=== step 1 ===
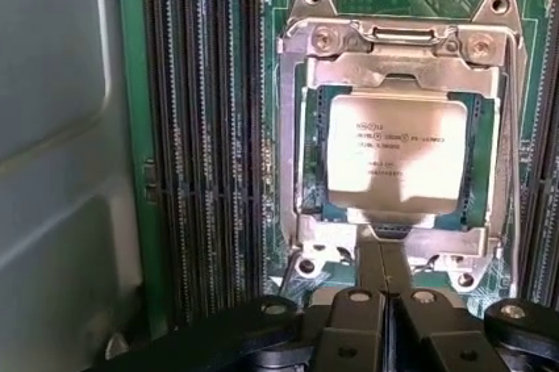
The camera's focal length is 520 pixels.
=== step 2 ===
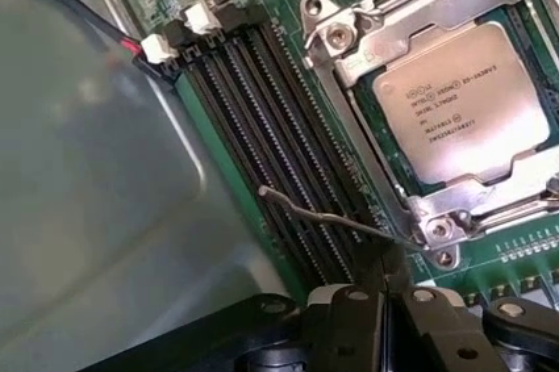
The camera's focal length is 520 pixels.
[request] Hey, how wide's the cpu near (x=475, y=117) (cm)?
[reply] About 4.3 cm
